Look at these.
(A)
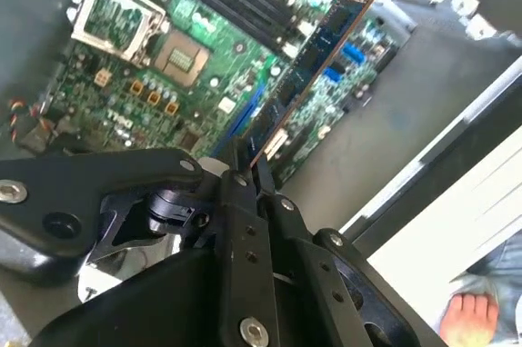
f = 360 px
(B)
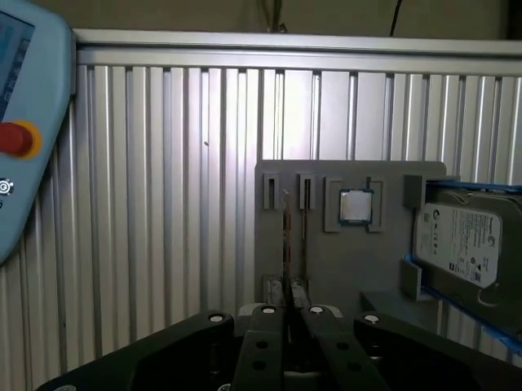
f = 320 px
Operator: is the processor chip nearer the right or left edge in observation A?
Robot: left
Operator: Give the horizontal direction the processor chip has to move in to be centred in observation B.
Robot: left
